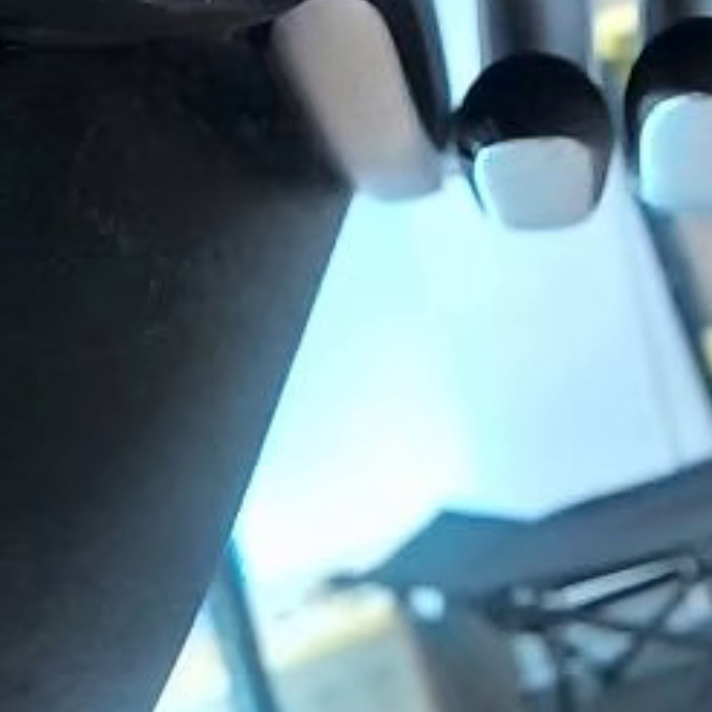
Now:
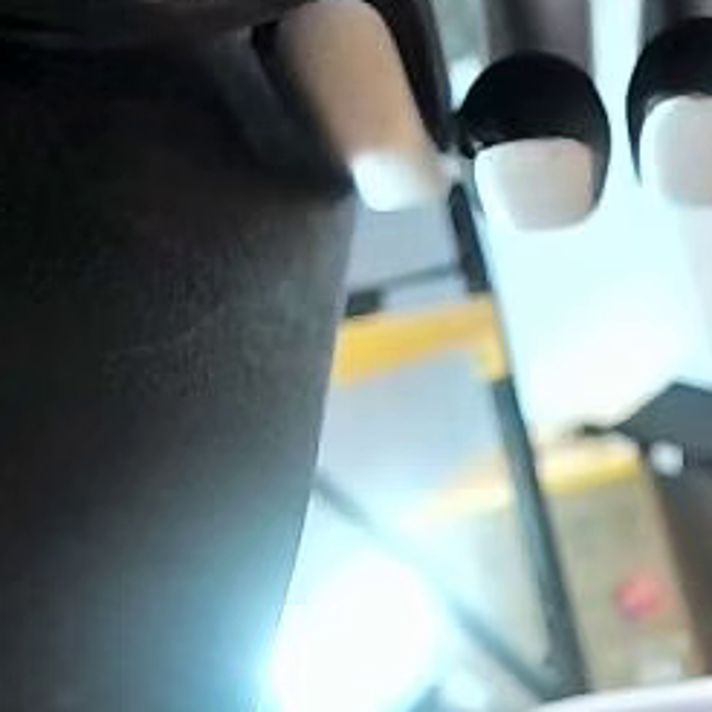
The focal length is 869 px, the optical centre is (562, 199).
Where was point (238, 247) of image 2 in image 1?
on the gripper
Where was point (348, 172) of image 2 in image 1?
on the gripper
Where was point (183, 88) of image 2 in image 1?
on the gripper
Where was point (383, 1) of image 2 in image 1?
on the gripper
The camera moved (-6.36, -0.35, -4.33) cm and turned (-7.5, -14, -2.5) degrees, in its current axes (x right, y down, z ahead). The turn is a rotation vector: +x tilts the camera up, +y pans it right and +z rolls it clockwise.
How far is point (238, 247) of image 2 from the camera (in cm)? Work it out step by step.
In image 1: it moves with the camera, so can't triangulate
Depth by eye ≈ 8.7 cm
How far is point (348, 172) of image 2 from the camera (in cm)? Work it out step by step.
In image 1: it moves with the camera, so can't triangulate
Depth by eye ≈ 10.7 cm
